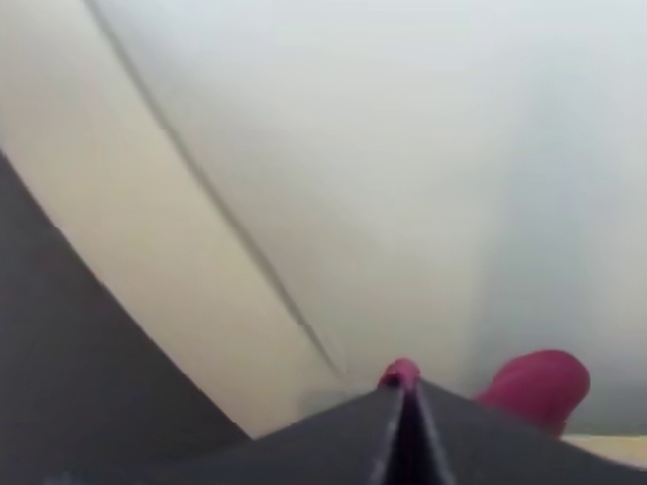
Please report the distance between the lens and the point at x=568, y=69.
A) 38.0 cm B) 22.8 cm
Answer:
A) 38.0 cm
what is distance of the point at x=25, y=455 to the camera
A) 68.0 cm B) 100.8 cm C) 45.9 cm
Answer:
B) 100.8 cm
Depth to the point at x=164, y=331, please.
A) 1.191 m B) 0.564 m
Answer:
A) 1.191 m
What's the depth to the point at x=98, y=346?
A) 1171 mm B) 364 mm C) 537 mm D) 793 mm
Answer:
A) 1171 mm
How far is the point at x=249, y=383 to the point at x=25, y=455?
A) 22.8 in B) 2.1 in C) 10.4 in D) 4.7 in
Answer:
A) 22.8 in
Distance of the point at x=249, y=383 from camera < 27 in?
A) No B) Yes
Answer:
A) No
